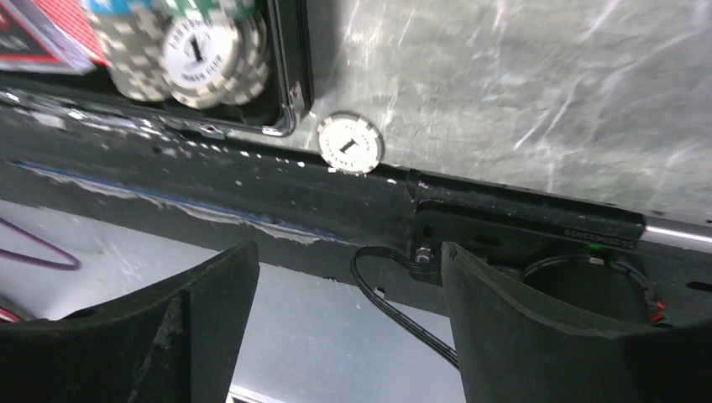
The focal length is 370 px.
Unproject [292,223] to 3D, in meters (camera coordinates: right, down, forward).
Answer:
(-0.053, 0.018, 0.274)

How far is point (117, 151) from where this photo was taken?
282 mm

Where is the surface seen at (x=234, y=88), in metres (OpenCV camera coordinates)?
(-0.055, -0.048, 0.156)

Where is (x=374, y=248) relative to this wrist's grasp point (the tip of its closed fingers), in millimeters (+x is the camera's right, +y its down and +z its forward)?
(14, 15, 109)

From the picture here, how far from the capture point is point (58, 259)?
46.4 cm

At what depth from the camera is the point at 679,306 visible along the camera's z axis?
0.206 metres

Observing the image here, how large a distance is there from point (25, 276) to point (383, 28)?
0.690 m

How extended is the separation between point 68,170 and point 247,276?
29.6 centimetres

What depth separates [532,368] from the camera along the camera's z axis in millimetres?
66

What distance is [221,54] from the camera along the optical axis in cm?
14.9

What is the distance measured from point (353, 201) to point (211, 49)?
0.403 feet

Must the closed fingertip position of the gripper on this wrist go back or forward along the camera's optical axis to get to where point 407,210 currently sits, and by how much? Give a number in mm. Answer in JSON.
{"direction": "forward", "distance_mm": 79}

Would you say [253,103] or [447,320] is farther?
[447,320]

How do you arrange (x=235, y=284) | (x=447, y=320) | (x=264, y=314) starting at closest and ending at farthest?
(x=235, y=284) → (x=447, y=320) → (x=264, y=314)

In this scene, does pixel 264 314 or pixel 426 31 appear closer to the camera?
pixel 426 31

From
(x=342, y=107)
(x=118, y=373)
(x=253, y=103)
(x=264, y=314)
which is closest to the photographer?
(x=118, y=373)

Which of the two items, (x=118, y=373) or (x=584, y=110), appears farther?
(x=584, y=110)

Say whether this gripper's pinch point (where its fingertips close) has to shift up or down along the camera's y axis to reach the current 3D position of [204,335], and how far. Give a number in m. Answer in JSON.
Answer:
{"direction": "down", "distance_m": 0.017}

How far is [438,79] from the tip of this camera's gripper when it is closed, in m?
0.089

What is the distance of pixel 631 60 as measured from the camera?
143 mm

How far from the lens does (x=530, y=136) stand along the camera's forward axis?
0.579 ft

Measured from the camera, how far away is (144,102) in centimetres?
18.4

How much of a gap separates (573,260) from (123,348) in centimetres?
20.2

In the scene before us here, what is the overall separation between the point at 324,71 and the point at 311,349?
335mm

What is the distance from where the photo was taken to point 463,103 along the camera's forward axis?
17.6cm

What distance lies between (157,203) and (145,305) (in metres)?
0.261

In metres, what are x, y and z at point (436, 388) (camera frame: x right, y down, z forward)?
(0.078, 0.200, 0.385)
